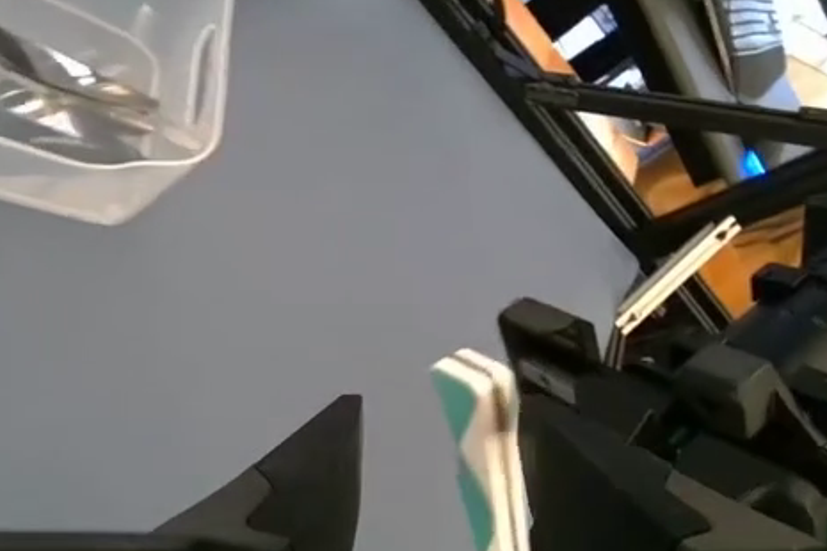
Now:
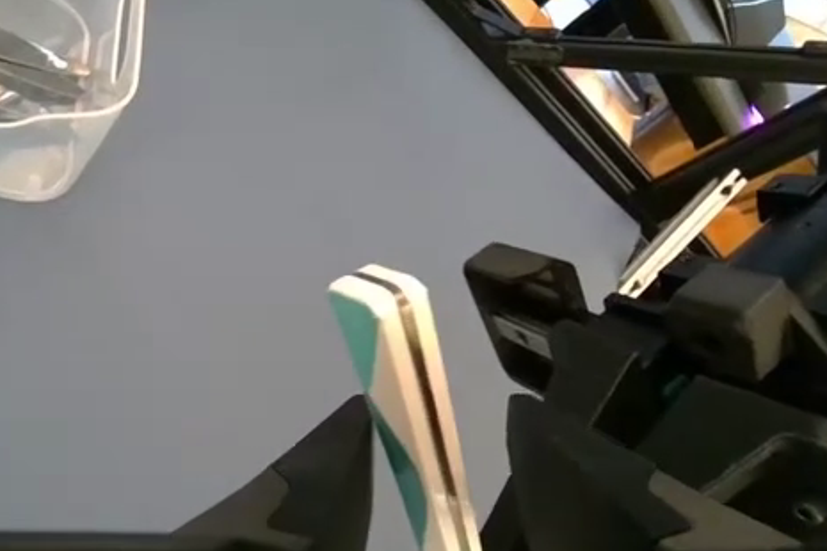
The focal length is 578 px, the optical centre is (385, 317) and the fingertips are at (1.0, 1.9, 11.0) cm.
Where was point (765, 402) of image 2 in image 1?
[751, 459]
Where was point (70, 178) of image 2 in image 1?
[141, 206]
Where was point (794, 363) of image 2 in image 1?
[775, 426]
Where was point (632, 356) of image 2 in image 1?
[647, 413]
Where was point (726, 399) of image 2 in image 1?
[721, 453]
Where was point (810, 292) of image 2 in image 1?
[789, 370]
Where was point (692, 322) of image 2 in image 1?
[696, 388]
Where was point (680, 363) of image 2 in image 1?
[684, 417]
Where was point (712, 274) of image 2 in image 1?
[714, 351]
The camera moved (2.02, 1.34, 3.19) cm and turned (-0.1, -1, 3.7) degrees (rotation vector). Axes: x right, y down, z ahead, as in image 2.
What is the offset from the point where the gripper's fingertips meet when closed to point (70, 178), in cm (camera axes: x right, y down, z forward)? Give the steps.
In image 1: (141, 206)
Lens distortion: small
Corrected for the turn = (141, 206) rotated by (0.1, 1, -3.7) degrees = (146, 221)
Disparity in x = 146 - 70 = 76 px
Pixels from centre = 146 - 385 = -239 px
Depth = (focal length * move right - pixels from centre * move ahead) / disparity = (578 * 2.02 - (-239) * 3.19) / 76 = (1167.56 - (-762.41)) / 76 = 1929.97 / 76 = 25.4 cm
Right of the camera: about -14.0 cm
Down from the camera: about -6.2 cm
Offset = (right, down, depth) - fingertips = (-14.0, -6.2, 25.4) - (1.0, 1.9, 11.0) = (-15.0, -8.1, 14.4) cm
Between the fingers? no
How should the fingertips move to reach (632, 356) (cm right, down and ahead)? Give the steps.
In image 1: (647, 413)
Lens distortion: small
Corrected for the turn = (647, 413) rotated by (0.1, 1, -3.7) degrees = (665, 395)
Disparity in y = 395 - 356 = 39 px
Pixels from centre = 395 - 317 = 78 px
Depth = (focal length * move down - pixels from centre * move ahead) / disparity = (578 * 1.34 - 78 * 3.19) / 39 = (774.52 - 248.82) / 39 = 525.7 / 39 = 13.5 cm
Right of the camera = (x - centre x) * depth / focal length = (632 - 385) * 13.5 / 578 = 5.8 cm
Down from the camera = (y - centre y) * depth / focal length = (356 - 317) * 13.5 / 578 = 0.9 cm
Offset = (right, down, depth) - fingertips = (5.8, 0.9, 13.5) - (1.0, 1.9, 11.0) = (4.8, -1.0, 2.5) cm
Between the fingers? no
